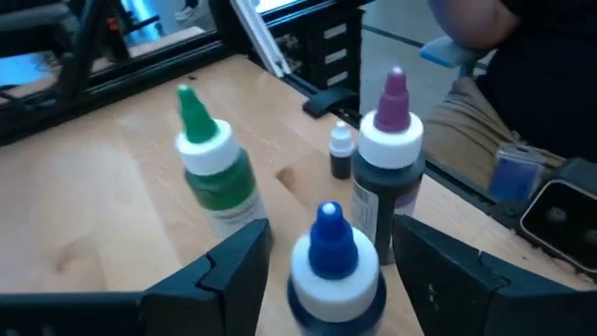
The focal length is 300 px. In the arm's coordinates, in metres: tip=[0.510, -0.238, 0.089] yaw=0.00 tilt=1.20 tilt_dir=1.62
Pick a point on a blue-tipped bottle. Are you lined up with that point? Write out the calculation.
Blue-tipped bottle: at (337, 283)
Where the gripper would land if lowered straight down: (339, 322)
Gap right in the image ≈ 0.001 m
Gap up in the image ≈ -0.027 m, ignoring height (the point only appears above the landing spot because of the viewpoint)
Image right, in the arm's axes = (cos(yaw), sin(yaw)) = (cos(0.00), sin(0.00)) = (1.000, 0.000)
Image up, in the arm's axes = (-sin(yaw), cos(yaw)) = (0.000, 1.000)
Move = gap right × image right + gap up × image up = 0.001 × (1.000, 0.000) + (-0.027) × (0.000, 1.000) = (0.001, -0.027) m
Target = tip + move = (0.510, -0.238) + (0.001, -0.027) = (0.511, -0.265) m
Length of the move = √(0.001² + (-0.027)²) = 0.027 m
Lined up (within 0.02 m)? 0.027 ≥ 0.02, so no
